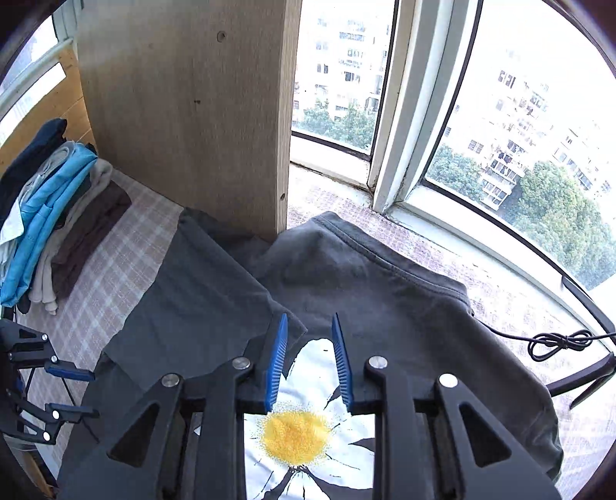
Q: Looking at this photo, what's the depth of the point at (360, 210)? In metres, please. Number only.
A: 0.242
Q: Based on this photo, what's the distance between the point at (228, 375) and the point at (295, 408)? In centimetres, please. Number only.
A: 11.7
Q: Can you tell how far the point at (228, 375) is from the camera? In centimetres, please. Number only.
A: 6.5
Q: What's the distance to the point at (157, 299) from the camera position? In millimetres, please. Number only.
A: 196
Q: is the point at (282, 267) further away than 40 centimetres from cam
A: nope
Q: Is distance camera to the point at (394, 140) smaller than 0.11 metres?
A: nope
